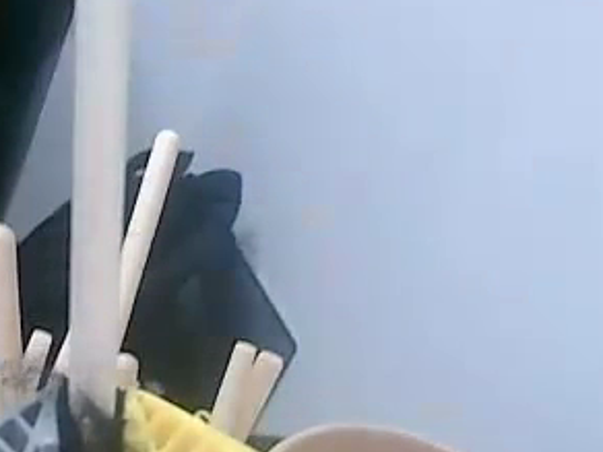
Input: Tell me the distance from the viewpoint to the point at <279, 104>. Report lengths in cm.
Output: Roughly 112.4 centimetres from the viewpoint.
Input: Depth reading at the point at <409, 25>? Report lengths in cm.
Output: 98.8 centimetres or so.
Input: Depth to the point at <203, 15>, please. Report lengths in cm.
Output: Roughly 126.5 centimetres.
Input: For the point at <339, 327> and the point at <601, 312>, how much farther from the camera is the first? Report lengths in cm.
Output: I'd say 22.4 centimetres.
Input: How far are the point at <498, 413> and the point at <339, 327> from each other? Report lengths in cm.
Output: About 22.3 centimetres apart.
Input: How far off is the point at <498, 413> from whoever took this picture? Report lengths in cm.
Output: I'd estimate 83.4 centimetres.
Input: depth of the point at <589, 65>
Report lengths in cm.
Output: The point at <589, 65> sits about 82.5 centimetres away.
